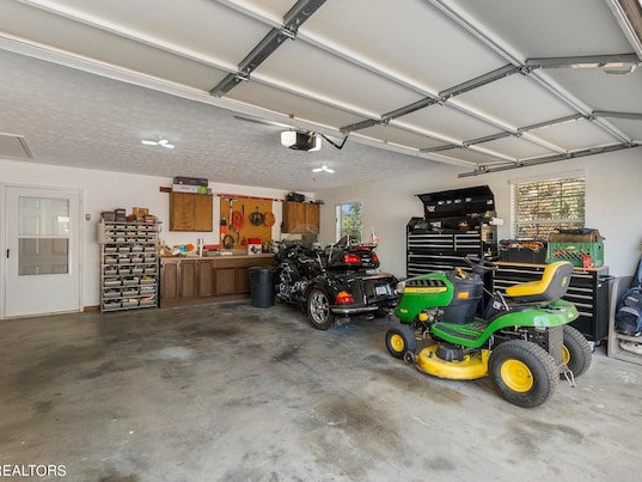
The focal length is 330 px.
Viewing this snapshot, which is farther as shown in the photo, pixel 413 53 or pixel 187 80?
pixel 187 80

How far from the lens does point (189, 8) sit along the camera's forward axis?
163 centimetres

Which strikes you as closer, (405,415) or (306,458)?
(306,458)

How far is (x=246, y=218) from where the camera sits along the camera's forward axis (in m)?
7.76

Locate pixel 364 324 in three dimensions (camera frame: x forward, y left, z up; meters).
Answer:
(4.96, -0.67, -1.27)

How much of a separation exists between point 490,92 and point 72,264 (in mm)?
6895

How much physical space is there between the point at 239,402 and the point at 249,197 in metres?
5.70

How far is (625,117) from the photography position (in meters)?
2.53

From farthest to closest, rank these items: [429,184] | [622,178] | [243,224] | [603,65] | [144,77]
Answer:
[243,224]
[429,184]
[622,178]
[144,77]
[603,65]

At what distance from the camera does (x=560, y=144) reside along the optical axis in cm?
369

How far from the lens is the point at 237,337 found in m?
4.39

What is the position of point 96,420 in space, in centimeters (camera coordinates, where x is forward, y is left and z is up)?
(242, 157, -126)

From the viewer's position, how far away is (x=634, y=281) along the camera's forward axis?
131 inches

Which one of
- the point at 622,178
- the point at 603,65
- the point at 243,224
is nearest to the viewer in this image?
the point at 603,65

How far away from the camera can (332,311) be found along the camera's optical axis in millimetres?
4450

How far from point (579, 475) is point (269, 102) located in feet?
10.6

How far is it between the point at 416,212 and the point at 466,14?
4.65 metres

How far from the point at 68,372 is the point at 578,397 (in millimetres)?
4545

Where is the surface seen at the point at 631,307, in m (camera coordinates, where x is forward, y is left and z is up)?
(3.15, -3.16, -0.68)

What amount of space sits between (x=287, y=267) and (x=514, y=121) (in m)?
4.25

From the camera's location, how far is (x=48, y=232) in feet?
19.3

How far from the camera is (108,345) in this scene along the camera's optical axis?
4130mm

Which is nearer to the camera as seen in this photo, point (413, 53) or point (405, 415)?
point (413, 53)
